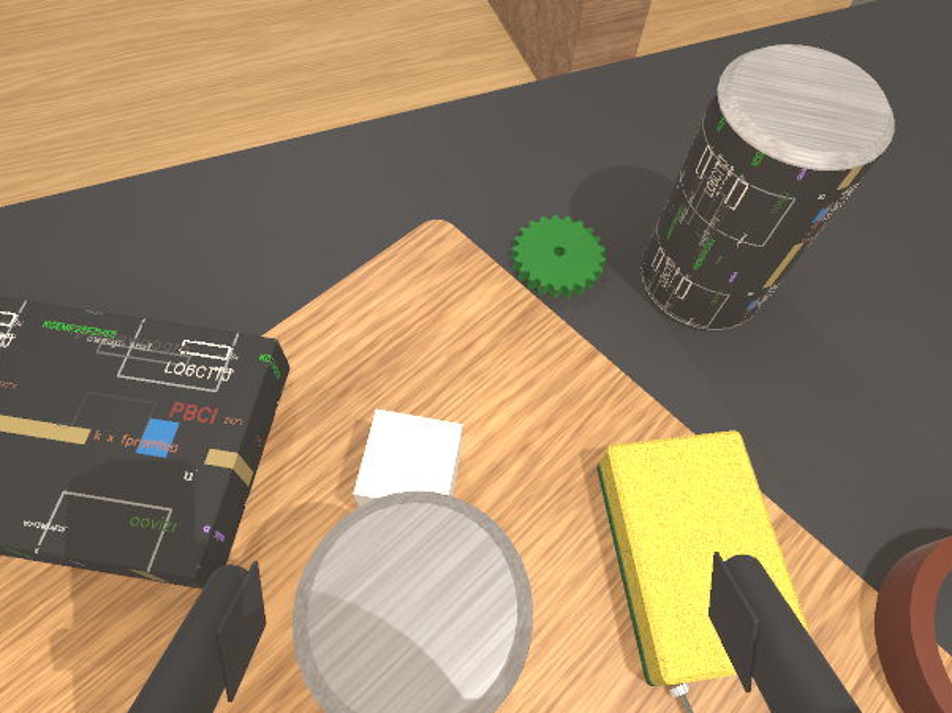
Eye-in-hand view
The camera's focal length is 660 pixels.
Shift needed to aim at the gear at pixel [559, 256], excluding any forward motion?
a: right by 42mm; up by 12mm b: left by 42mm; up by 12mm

a

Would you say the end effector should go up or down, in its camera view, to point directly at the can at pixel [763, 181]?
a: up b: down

a

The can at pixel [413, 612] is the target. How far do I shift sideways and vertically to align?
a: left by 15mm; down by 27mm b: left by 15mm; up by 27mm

a

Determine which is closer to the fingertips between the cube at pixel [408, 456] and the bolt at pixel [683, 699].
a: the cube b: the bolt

a

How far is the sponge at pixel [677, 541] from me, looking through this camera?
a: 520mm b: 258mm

b

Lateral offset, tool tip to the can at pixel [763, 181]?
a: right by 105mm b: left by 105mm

a

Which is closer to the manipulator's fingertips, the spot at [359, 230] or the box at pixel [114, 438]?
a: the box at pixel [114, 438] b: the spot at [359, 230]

a

